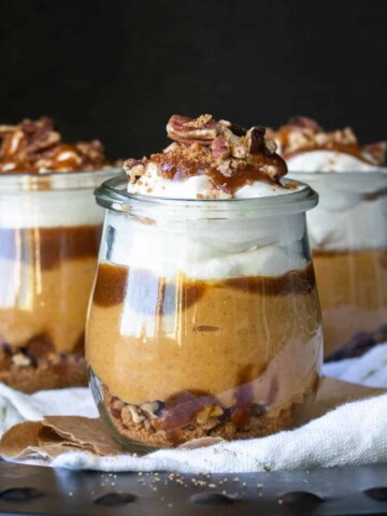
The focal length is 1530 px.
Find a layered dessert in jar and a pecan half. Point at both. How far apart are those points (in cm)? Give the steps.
Layered dessert in jar: at (205, 292), depth ≈ 45.7 cm
Pecan half: at (192, 129), depth ≈ 47.7 cm
Gap in the image plane ≈ 5.1 cm
Depth gap = 47.7 - 45.7 = 2.0 cm
Straight-line distance = sqrt(gap in the image plane^2 + depth gap^2) = sqrt(5.1^2 + 2.0^2) = 5.5 cm
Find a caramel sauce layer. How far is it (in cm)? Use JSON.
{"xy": [186, 287], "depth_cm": 45.8}
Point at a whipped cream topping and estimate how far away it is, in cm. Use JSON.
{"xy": [209, 246], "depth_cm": 45.6}
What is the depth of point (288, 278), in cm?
46.8
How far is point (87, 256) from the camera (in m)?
0.560
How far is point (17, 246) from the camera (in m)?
0.550
